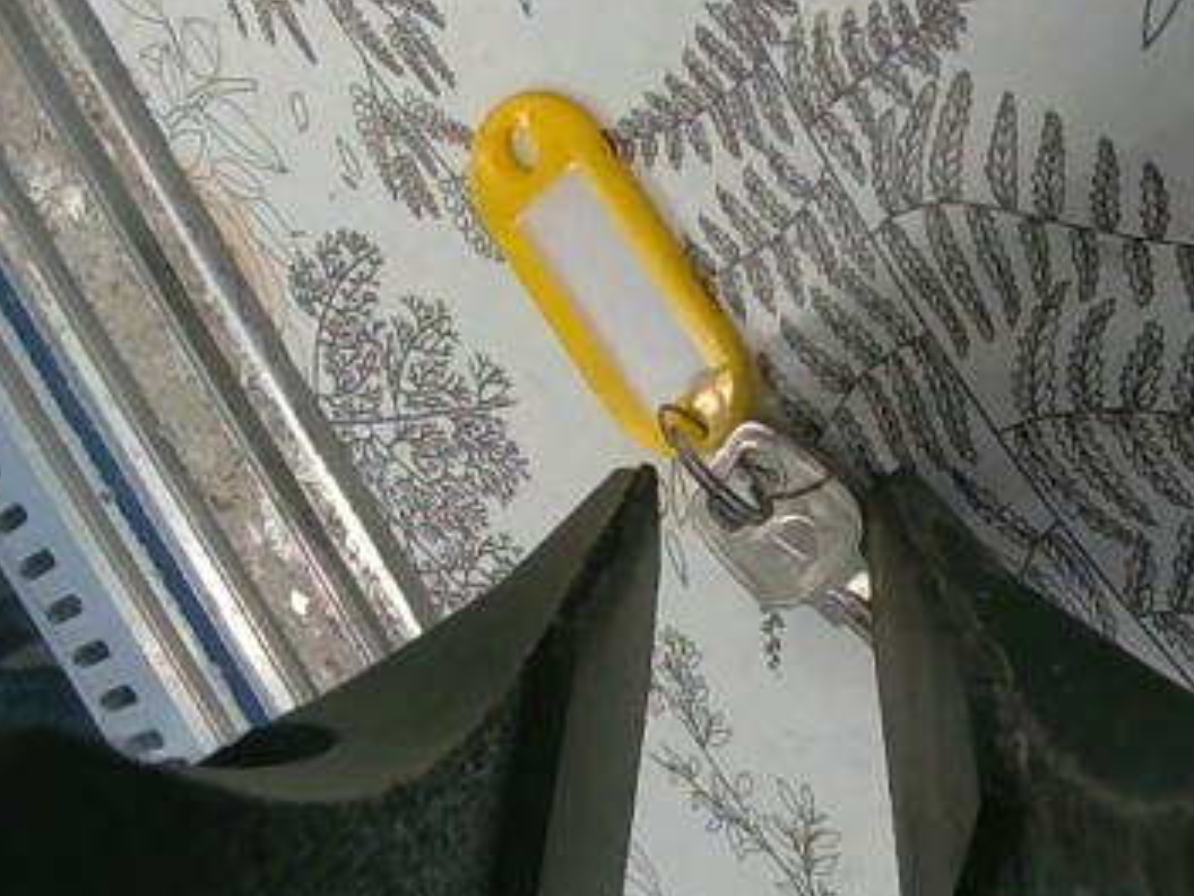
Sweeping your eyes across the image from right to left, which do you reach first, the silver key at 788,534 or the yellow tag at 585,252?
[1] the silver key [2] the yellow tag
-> 1
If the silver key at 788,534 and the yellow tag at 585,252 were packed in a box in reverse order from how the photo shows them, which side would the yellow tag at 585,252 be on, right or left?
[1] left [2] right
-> 2
